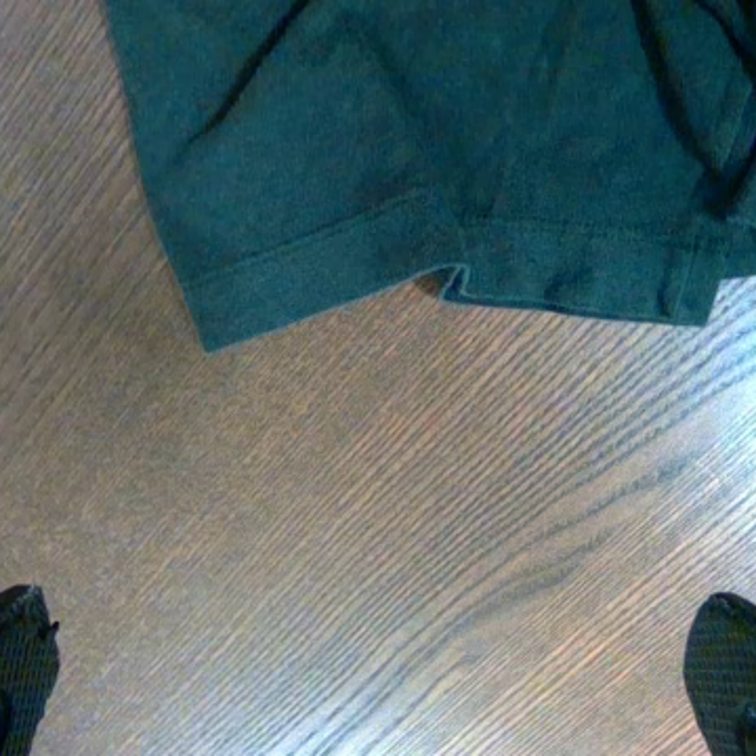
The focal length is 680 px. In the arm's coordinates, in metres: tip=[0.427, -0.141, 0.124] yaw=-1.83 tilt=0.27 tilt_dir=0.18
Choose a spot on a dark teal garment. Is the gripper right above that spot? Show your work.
Dark teal garment: pixel (593, 154)
Spot straight below the gripper: (418, 408)
Gap right in the image: about 0.050 m
Gap up in the image: about 0.078 m
Image right, in the arm's axes = (cos(yaw), sin(yaw)) = (cos(-1.83), sin(-1.83)) = (-0.256, -0.967)
Image up, in the arm's axes = (-sin(yaw), cos(yaw)) = (0.967, -0.256)
Move = gap right * image right + gap up * image up = 0.050 * (-0.256, -0.967) + 0.078 * (0.967, -0.256) = (0.063, -0.068) m
Target = tip + move = (0.427, -0.141) + (0.063, -0.068) = (0.490, -0.209) m
Distance to move = sqrt(0.063^2 + (-0.068)^2) = 0.093 m
Lined up (within 0.02 m)? 0.093 >= 0.02, so no
